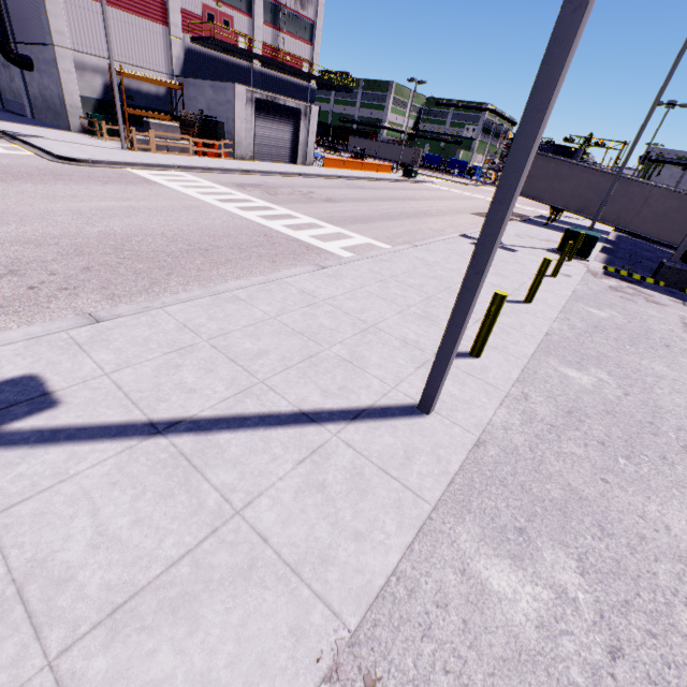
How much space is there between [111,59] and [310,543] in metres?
26.7

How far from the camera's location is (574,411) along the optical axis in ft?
17.4

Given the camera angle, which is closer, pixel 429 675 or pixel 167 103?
pixel 429 675

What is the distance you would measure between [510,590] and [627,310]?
35.1 ft

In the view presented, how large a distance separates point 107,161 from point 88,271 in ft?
46.6

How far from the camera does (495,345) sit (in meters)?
6.50

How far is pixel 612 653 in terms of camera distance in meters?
2.62

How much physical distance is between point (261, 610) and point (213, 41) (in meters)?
36.3

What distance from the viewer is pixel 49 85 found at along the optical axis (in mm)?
24922

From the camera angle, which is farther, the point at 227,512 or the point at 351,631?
the point at 227,512

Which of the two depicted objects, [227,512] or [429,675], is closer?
[429,675]

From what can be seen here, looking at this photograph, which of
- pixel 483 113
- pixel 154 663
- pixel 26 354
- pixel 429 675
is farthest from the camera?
pixel 483 113

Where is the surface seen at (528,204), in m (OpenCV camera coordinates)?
(22.17, -16.64, 41.12)

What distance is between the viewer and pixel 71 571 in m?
2.38

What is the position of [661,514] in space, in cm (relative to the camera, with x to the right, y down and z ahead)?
(357, 192, 385)

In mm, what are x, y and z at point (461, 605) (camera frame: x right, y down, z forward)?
(934, 2086, 2730)

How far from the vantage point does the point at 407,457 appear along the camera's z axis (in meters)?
3.76

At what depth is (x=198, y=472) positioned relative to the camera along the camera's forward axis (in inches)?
125

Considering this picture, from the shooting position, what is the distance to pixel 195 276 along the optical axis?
7582 millimetres

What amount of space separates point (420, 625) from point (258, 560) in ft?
4.29

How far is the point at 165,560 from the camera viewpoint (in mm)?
2529

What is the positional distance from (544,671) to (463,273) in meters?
9.29

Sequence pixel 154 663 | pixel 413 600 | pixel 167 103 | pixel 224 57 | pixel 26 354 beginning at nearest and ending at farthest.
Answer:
pixel 154 663, pixel 413 600, pixel 26 354, pixel 167 103, pixel 224 57
